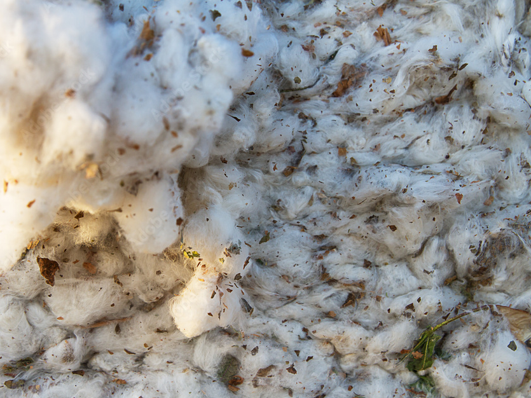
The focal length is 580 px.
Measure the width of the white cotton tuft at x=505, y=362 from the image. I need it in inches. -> 1.5 in
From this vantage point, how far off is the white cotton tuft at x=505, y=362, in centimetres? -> 42.2 cm
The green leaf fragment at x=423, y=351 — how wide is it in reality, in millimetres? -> 17 mm
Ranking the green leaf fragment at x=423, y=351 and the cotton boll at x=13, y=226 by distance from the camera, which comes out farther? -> the green leaf fragment
